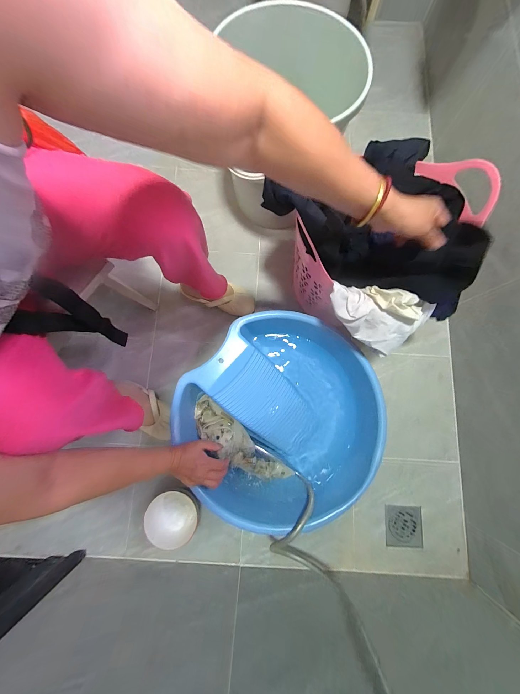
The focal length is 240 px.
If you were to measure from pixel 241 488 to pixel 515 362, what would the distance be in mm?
750

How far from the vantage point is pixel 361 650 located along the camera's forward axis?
0.44 meters

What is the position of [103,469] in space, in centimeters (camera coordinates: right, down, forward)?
(-23.9, 18.7, 36.2)

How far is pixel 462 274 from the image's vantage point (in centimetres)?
39.1

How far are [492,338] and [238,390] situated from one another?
2.284 ft

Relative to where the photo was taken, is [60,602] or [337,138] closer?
[337,138]

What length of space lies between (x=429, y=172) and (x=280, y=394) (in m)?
0.60

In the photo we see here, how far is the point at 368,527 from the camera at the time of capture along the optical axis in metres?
0.67

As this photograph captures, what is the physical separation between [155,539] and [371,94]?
168.1 cm

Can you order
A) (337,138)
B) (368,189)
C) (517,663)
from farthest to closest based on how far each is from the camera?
1. (517,663)
2. (368,189)
3. (337,138)

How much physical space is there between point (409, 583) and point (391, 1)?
2128 millimetres

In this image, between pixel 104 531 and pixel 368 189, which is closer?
pixel 368 189

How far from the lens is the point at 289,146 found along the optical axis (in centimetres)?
25.1

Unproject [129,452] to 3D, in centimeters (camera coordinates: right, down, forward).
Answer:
(-23.0, 18.6, 41.8)

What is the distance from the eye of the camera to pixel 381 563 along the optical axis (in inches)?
24.87

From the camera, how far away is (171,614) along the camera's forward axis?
1.553ft

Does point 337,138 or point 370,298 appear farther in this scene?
point 370,298

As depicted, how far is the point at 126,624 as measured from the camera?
1.505 feet

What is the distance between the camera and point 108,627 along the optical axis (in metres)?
0.46

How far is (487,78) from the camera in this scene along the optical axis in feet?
2.29

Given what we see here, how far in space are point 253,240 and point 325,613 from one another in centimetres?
98.2

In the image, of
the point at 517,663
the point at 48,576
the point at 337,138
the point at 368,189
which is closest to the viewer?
the point at 337,138

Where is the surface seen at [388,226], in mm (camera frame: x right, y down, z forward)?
(187, -176, 346)
